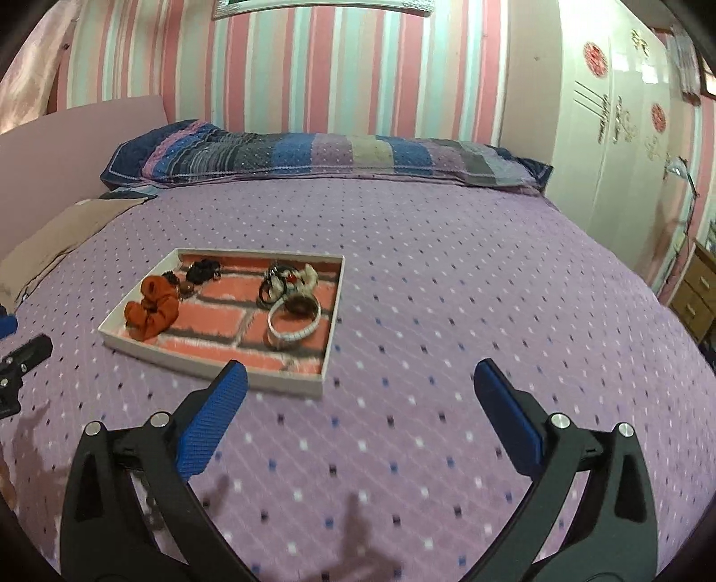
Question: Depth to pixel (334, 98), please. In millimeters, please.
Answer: 1391 mm.

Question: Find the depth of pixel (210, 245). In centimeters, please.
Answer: 53.7 cm.

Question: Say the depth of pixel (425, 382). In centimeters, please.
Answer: 29.1 cm.

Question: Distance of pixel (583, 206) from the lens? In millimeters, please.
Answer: 1132 mm.

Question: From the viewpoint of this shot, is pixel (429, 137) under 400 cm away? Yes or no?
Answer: Yes.

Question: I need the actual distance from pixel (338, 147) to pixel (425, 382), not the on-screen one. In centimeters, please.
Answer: 100.8 cm.

